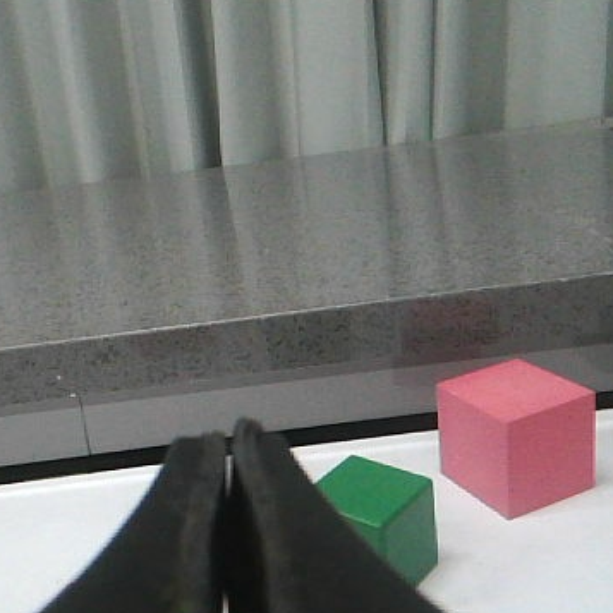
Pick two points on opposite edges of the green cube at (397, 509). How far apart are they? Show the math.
Actual size ≈ 6.2 cm
Endpoints: (349, 459), (437, 551)
Size in pixels = √((437 - 349)² + (551 - 459)²) = 127 px
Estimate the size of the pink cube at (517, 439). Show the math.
Actual size ≈ 8.9 cm
Endpoints: (513, 361), (521, 514)
Size in pixels = √((521 - 513)² + (514 - 361)²) = 153 px
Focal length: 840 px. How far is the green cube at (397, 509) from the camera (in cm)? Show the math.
Distance = focal length · actual size / size in pixels = 840 · 6.2 / 127 = 41.0 cm
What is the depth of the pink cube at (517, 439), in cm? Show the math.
Distance = focal length · actual size / size in pixels = 840 · 8.9 / 153 = 48.9 cm
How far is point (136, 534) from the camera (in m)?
0.090
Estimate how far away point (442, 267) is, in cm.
58.4
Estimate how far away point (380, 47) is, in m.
1.134
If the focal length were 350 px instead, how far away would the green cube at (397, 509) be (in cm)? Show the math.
Distance = focal length · actual size / size in pixels = 350 · 6.2 / 127 = 17.1 cm
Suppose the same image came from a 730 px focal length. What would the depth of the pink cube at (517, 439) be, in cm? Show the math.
Distance = focal length · actual size / size in pixels = 730 · 8.9 / 153 = 42.5 cm
